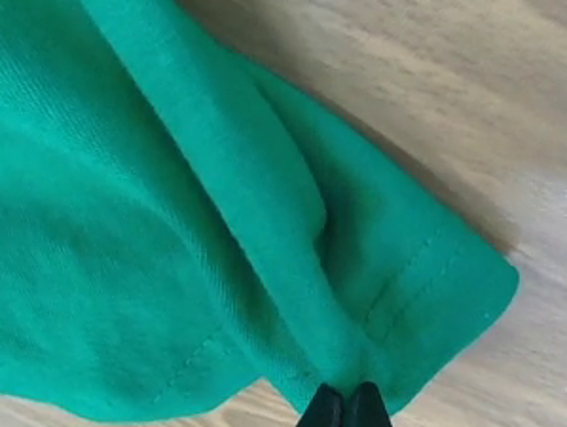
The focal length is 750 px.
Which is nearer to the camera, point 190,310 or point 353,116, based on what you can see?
point 353,116

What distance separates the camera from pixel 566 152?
0.134 m

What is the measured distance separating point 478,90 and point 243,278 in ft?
0.206

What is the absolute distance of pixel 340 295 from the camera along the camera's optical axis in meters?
0.157

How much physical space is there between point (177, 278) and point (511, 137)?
80mm

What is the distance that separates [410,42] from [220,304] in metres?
0.069

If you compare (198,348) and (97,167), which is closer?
(97,167)

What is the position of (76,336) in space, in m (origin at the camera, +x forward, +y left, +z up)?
(0.187, 0.050, -0.030)

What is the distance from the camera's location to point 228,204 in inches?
5.72

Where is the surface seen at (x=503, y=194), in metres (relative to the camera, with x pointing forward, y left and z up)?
(0.142, -0.042, 0.004)

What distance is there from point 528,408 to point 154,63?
0.378 feet

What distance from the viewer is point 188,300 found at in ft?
0.574

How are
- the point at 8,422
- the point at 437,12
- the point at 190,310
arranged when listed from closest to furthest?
the point at 437,12
the point at 190,310
the point at 8,422

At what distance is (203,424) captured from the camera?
0.681 ft

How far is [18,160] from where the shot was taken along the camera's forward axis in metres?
0.164

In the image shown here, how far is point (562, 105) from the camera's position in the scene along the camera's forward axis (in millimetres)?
129

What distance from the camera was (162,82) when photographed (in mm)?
138

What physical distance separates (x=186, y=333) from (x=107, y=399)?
0.111ft

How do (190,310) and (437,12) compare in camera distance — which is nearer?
(437,12)

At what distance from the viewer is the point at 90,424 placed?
8.63 inches

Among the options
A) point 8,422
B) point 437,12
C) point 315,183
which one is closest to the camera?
point 437,12

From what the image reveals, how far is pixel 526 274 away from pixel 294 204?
0.165ft

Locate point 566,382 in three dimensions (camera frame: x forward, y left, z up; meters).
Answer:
(0.166, -0.066, -0.039)
